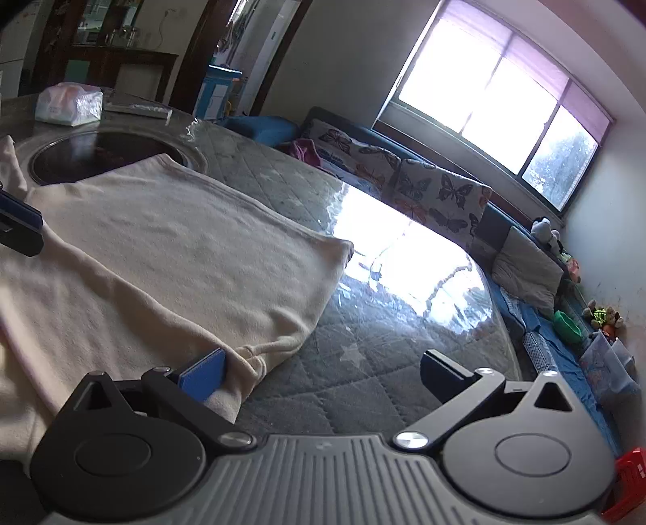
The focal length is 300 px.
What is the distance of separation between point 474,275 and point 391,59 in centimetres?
180.0

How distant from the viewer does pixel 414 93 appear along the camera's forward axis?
2.191 meters

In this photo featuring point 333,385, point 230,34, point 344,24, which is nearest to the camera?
point 333,385

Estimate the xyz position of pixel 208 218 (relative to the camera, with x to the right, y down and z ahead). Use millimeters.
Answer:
(-109, -59, 268)

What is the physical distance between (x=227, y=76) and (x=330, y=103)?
69.10 inches

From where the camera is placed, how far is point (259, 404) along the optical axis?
15.8 cm

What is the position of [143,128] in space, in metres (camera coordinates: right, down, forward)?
(-0.321, -0.273, 0.418)

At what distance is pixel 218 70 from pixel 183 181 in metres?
3.053

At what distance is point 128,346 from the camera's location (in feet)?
0.440

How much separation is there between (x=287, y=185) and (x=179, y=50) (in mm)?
2398

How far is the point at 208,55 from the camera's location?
1.854m

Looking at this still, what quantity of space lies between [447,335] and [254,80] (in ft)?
14.726

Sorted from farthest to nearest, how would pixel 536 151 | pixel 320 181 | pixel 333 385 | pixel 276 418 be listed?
1. pixel 536 151
2. pixel 320 181
3. pixel 333 385
4. pixel 276 418

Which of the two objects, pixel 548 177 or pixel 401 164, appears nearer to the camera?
pixel 401 164

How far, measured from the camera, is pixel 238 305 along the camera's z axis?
0.201 meters

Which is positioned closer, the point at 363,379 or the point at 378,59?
the point at 363,379

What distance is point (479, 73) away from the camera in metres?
1.926

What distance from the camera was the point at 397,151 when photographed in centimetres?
171.4

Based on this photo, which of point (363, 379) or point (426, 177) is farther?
point (426, 177)

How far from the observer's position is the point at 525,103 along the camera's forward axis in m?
1.924

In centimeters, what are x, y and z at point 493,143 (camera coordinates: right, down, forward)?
(156.5, -125.7, 221.0)

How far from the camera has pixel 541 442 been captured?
0.043 metres

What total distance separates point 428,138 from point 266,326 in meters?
2.547
